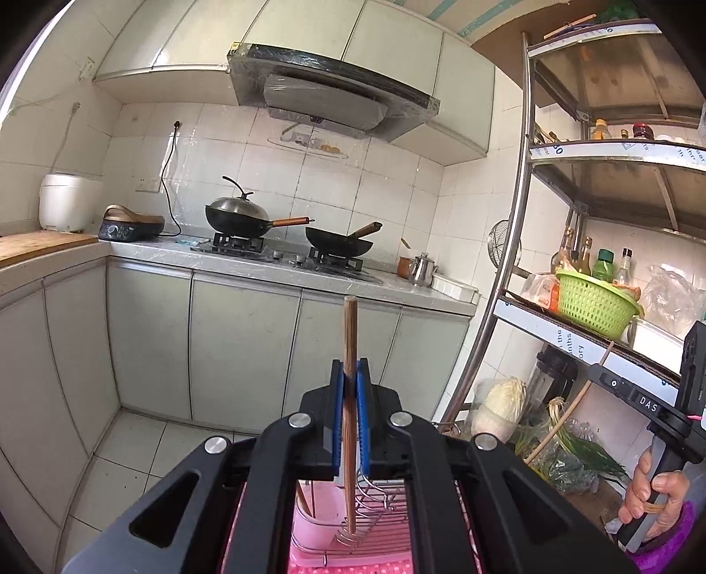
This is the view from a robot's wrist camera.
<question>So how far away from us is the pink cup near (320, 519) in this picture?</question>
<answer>Roughly 23.9 centimeters.</answer>
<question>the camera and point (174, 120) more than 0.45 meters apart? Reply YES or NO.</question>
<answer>YES</answer>
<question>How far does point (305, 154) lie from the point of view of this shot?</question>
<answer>The camera is 133.1 centimeters from point (305, 154).</answer>
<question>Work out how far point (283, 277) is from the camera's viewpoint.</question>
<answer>It's about 90.9 centimeters away.</answer>
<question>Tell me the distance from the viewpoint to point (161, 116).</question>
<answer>I'd say 100.4 centimeters.</answer>
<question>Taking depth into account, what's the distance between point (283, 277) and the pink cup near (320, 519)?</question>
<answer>That's roughly 77.4 centimeters.</answer>
